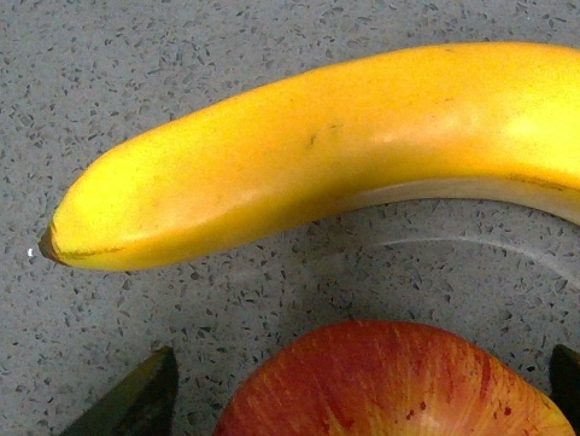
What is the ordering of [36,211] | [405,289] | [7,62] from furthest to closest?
1. [7,62]
2. [36,211]
3. [405,289]

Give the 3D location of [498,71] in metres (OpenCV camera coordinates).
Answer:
(0.047, -0.033, 0.108)

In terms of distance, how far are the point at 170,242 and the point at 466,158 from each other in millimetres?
71

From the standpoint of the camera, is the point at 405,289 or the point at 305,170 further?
the point at 405,289

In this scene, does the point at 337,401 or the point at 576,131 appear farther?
the point at 576,131

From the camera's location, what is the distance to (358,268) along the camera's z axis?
134 mm

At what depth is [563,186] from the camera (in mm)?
106

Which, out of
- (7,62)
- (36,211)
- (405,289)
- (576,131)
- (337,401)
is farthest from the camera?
(7,62)

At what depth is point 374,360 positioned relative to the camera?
0.234ft

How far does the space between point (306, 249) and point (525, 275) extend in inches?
2.39

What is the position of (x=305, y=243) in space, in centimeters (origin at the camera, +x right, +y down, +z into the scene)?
(0.5, 0.7, 13.8)

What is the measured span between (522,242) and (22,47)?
0.575 ft

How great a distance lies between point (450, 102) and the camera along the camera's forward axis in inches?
4.25

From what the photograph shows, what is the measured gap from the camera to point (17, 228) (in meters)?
0.150

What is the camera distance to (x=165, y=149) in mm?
116

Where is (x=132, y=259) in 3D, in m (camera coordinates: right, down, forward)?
(-0.039, 0.010, 0.120)

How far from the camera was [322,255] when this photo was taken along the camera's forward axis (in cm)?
13.7

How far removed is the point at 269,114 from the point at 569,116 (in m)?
0.066

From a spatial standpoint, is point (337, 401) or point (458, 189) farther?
point (458, 189)

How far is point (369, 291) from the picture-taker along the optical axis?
0.132 metres

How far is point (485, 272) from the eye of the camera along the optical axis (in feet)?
0.426

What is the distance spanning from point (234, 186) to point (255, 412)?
5.5 cm

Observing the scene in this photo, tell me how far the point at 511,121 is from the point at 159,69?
4.40 inches
